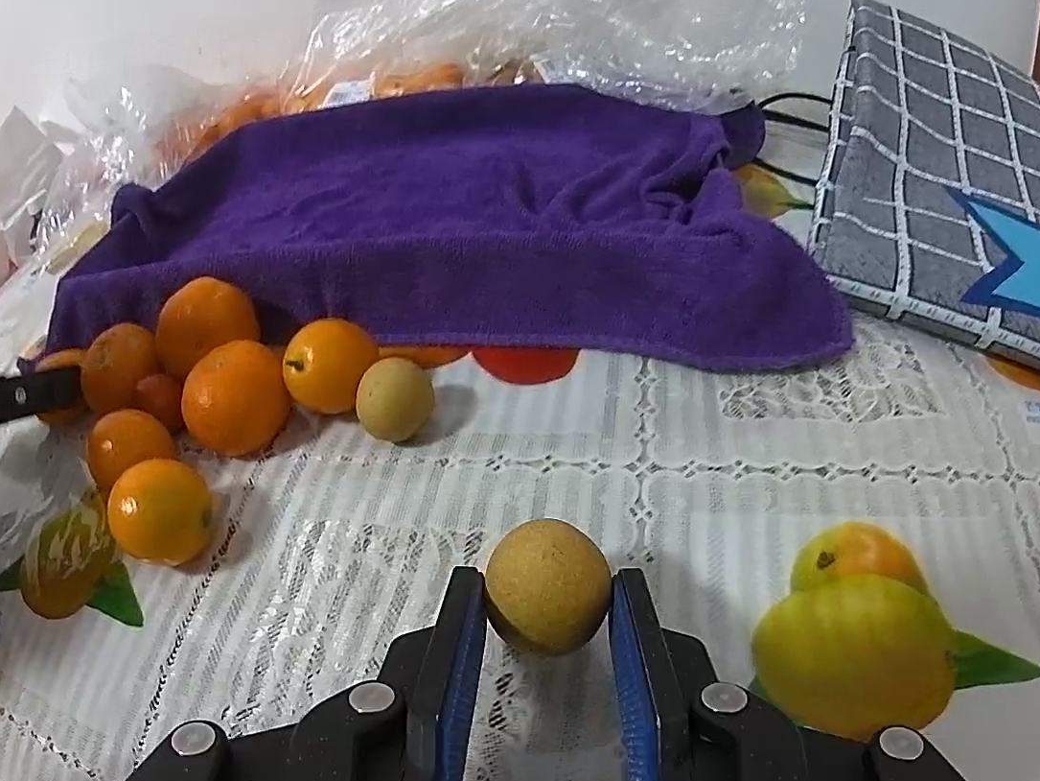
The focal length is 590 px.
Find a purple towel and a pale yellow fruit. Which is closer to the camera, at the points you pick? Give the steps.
Purple towel: at (442, 187), depth ≈ 29.7 cm
Pale yellow fruit: at (548, 577), depth ≈ 10.8 cm
Comparison: 10.8 < 29.7
Answer: pale yellow fruit
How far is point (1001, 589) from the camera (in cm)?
12.6
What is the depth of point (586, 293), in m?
0.192
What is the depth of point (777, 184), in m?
0.292
